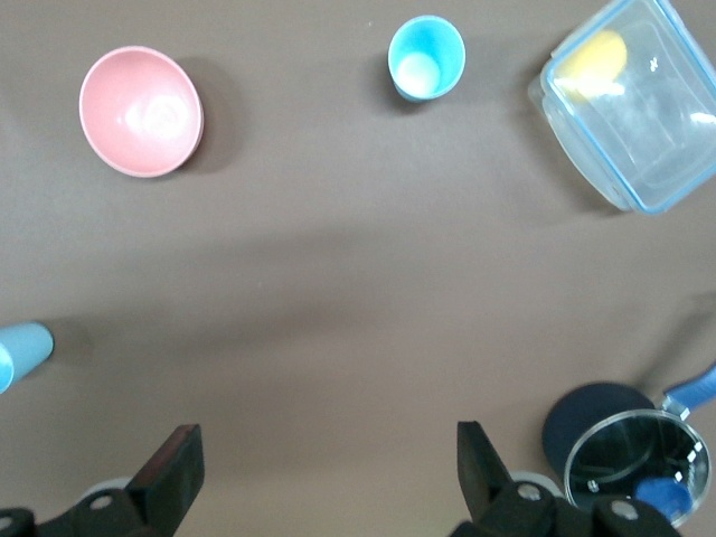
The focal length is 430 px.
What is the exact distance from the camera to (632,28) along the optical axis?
0.436 meters

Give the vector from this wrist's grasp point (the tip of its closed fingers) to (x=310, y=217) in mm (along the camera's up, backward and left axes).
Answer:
(126, -379, 52)

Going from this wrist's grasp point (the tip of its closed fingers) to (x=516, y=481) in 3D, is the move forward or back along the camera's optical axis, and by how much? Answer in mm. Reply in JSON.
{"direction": "back", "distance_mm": 52}

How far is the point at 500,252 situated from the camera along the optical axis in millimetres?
546

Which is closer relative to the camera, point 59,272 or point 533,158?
point 533,158

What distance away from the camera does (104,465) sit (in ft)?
2.062

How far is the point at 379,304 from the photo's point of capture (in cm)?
56.5

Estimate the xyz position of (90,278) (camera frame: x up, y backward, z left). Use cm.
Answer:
(-1.0, -56.7, 35.8)

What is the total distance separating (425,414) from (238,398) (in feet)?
0.853

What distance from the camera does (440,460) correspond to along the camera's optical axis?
2.012ft

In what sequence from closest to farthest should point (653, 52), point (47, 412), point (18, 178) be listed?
point (653, 52), point (18, 178), point (47, 412)

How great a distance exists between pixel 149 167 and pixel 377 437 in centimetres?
46.0

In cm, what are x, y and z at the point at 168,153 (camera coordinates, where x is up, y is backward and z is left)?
(13.9, -51.4, 23.0)

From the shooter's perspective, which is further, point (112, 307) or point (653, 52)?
point (112, 307)

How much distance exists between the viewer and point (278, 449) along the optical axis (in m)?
0.615

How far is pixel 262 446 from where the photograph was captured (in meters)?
0.615

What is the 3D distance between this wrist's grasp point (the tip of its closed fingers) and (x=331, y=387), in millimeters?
441

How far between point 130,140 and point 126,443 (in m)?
0.424

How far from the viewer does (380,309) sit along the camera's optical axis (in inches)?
22.30

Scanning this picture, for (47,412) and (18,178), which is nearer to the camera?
(18,178)

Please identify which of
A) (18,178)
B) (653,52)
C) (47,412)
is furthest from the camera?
(47,412)

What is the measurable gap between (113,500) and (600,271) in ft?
1.897

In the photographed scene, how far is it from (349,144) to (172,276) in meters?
0.285

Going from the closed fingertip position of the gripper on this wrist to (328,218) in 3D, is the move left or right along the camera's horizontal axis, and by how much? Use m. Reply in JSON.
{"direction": "left", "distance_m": 0.030}

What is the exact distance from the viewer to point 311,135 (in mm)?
521

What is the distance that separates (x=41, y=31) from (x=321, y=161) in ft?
1.176

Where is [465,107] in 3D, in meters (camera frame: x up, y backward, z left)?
(0.192, -0.510, -0.124)
